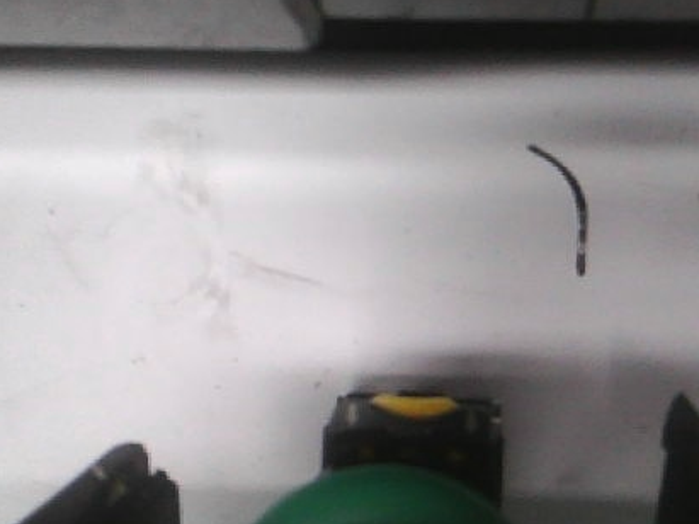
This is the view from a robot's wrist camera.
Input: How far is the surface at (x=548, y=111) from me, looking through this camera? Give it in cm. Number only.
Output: 16.4
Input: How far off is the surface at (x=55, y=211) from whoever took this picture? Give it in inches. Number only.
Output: 6.9
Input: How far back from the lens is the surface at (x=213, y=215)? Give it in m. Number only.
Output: 0.172
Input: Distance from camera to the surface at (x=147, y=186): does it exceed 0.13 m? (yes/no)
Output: Yes.
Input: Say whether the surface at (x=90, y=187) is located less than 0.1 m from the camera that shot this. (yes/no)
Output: No.
